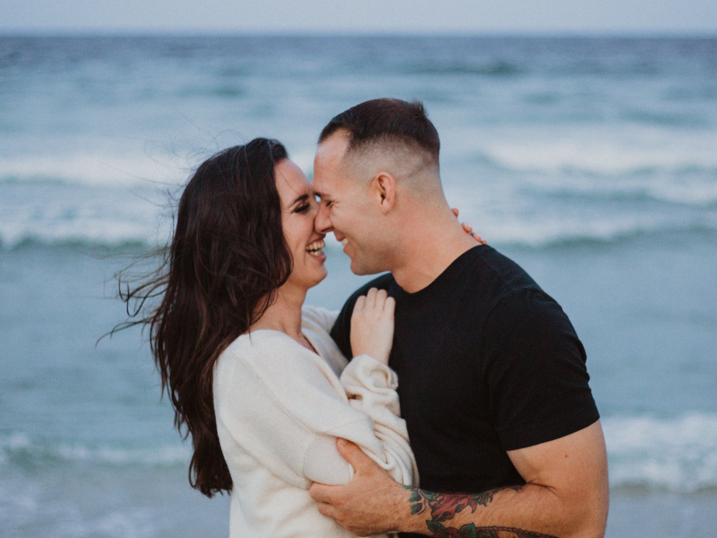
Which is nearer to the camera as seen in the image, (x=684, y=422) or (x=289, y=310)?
(x=289, y=310)

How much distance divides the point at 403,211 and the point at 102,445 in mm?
3983

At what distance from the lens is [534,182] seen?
44.9 feet

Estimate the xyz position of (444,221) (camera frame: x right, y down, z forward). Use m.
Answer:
(0.26, -0.14, 2.51)

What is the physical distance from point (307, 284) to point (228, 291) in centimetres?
29

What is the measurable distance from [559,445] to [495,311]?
38 centimetres

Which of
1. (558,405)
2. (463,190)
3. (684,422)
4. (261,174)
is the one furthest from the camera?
(463,190)

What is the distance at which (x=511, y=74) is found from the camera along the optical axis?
78.9 ft

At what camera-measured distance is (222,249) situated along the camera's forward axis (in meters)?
2.38

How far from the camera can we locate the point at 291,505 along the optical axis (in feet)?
7.27

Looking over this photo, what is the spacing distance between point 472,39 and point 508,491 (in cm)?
4019

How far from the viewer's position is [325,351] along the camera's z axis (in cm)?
270

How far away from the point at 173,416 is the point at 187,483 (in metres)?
1.30

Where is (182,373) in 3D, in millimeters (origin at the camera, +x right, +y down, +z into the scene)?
(-525, 311, 2406)

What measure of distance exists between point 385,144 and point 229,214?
1.71 ft

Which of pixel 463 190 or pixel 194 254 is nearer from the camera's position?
pixel 194 254

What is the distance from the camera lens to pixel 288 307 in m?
2.53

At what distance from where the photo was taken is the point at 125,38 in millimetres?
35792

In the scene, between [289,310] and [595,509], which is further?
[289,310]

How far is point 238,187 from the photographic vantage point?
2.40 meters

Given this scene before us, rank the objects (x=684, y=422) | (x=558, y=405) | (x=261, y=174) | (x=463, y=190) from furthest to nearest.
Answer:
(x=463, y=190)
(x=684, y=422)
(x=261, y=174)
(x=558, y=405)

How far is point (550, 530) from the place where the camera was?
6.87ft

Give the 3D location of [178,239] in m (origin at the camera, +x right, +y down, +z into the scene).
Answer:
(-0.54, -0.09, 2.43)
